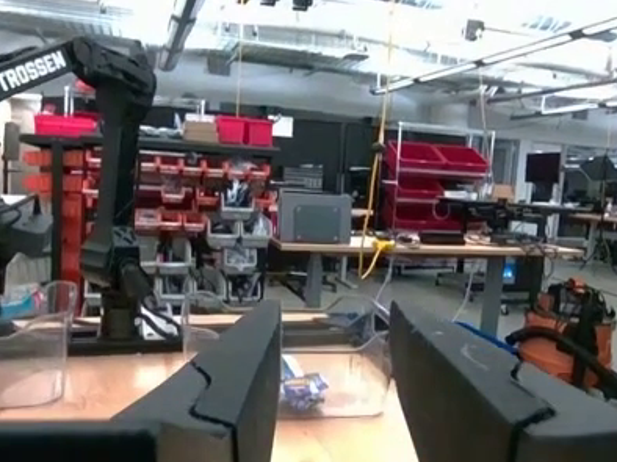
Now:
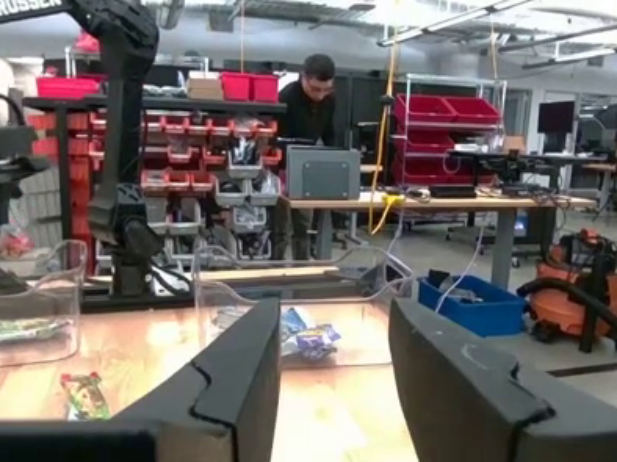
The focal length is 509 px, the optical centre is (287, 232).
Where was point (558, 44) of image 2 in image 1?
[544, 98]
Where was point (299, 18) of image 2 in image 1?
[295, 64]
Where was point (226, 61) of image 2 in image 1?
[222, 104]
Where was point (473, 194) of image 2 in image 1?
[462, 242]
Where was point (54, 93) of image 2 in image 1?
[51, 130]
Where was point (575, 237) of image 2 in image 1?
[563, 286]
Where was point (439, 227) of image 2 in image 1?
[428, 273]
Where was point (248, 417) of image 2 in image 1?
on the gripper
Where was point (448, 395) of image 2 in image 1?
on the gripper
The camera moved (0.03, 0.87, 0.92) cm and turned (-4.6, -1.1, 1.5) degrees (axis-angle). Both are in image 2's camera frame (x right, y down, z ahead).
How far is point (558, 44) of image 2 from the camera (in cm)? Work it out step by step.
In image 1: (544, 98)
Lens distortion: small
With the camera's turn undone = (544, 98) rotated by (4.6, 1.1, -1.5) degrees = (559, 45)
Shift in x = 559 - 558 = 1 px, too small to triangulate
Depth by eye ≈ 539.8 cm
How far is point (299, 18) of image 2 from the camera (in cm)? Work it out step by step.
In image 1: (295, 64)
Lens distortion: small
With the camera's turn undone = (295, 64) rotated by (4.6, 1.1, -1.5) degrees = (300, 17)
Shift in x = 300 - 299 = 1 px, too small to triangulate
Depth by eye ≈ 520.5 cm
